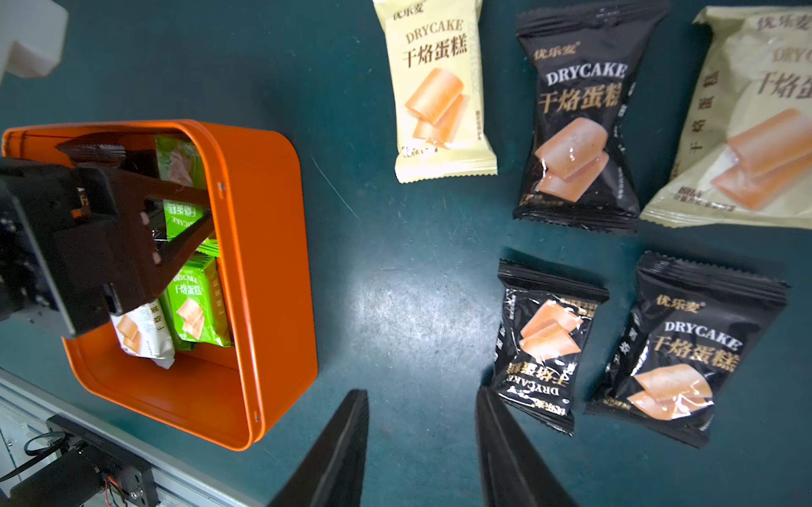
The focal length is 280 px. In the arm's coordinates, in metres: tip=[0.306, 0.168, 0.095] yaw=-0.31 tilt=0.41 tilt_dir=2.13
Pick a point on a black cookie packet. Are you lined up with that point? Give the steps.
Black cookie packet: at (548, 305)
Going straight down, the gripper lands at: (464, 308)
Offset right in the image ~ 0.045 m
Offset up in the image ~ 0.014 m
Image right, in the arm's axes = (cos(yaw), sin(yaw)) = (cos(-0.31), sin(-0.31)) = (0.952, -0.305)
Image up, in the arm's axes = (-sin(yaw), cos(yaw)) = (0.305, 0.952)
Move = offset right * image right + offset up * image up = 0.045 * (0.952, -0.305) + 0.014 * (0.305, 0.952) = (0.047, 0.000) m
Goal = tip + move = (0.306, 0.168) + (0.047, 0.000) = (0.353, 0.168) m
Length of the move = sqrt(0.047**2 + 0.000**2) = 0.047 m
Lined up (within 0.02 m)? 0.047 >= 0.02, so no
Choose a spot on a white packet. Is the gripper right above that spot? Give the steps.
White packet: at (142, 330)
Going straight down, the gripper lands at: (464, 308)
Offset right in the image ~ -0.246 m
Offset up in the image ~ -0.037 m
Image right, in the arm's axes = (cos(yaw), sin(yaw)) = (cos(-0.31), sin(-0.31)) = (0.952, -0.305)
Image up, in the arm's axes = (-sin(yaw), cos(yaw)) = (0.305, 0.952)
Move = offset right * image right + offset up * image up = -0.246 * (0.952, -0.305) + (-0.037) * (0.305, 0.952) = (-0.245, 0.040) m
Goal = tip + move = (0.306, 0.168) + (-0.245, 0.040) = (0.061, 0.208) m
Length of the move = sqrt((-0.245)**2 + 0.040**2) = 0.248 m
Lined up (within 0.02 m)? 0.248 >= 0.02, so no
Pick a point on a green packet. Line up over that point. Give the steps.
Green packet: at (182, 170)
Going straight down, the gripper lands at: (464, 308)
Offset right in the image ~ -0.179 m
Offset up in the image ~ 0.078 m
Image right, in the arm's axes = (cos(yaw), sin(yaw)) = (cos(-0.31), sin(-0.31)) = (0.952, -0.305)
Image up, in the arm's axes = (-sin(yaw), cos(yaw)) = (0.305, 0.952)
Move = offset right * image right + offset up * image up = -0.179 * (0.952, -0.305) + 0.078 * (0.305, 0.952) = (-0.147, 0.129) m
Goal = tip + move = (0.306, 0.168) + (-0.147, 0.129) = (0.159, 0.297) m
Length of the move = sqrt((-0.147)**2 + 0.129**2) = 0.196 m
Lined up already (within 0.02 m)? 0.196 >= 0.02, so no
